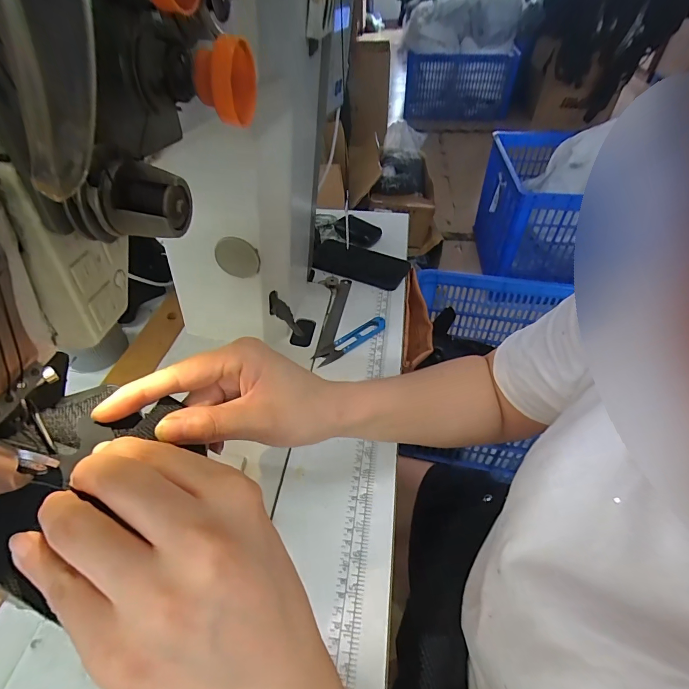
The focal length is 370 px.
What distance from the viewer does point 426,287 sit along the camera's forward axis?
0.952 metres

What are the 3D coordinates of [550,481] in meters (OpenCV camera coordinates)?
(0.132, 0.088, 0.239)

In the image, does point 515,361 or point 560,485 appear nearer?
point 560,485

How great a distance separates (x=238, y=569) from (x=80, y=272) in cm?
11.8

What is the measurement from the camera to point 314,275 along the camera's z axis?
2.010 feet

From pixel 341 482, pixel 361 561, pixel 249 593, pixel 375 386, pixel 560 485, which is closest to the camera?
pixel 249 593

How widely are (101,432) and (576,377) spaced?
31.1 centimetres

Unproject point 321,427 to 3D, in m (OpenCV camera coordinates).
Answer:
(-0.015, 0.054, 0.241)

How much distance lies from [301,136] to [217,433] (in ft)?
1.778

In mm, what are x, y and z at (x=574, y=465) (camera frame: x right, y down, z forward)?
(143, 75, 231)

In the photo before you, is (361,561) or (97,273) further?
(361,561)

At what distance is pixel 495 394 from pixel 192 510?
309 mm

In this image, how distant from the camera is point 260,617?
14.0 cm

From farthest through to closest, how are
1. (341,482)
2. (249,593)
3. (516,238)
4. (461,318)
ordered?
(516,238)
(461,318)
(341,482)
(249,593)

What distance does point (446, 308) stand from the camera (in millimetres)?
978

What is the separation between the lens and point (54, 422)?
19.0 cm

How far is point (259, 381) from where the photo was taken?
0.727 ft

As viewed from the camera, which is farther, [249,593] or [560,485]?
[560,485]

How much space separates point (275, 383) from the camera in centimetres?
22.4

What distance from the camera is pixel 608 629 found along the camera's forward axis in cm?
17.2

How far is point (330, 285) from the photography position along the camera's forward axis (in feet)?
1.920

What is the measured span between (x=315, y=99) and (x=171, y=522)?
0.535 meters

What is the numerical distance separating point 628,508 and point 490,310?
80.4 cm
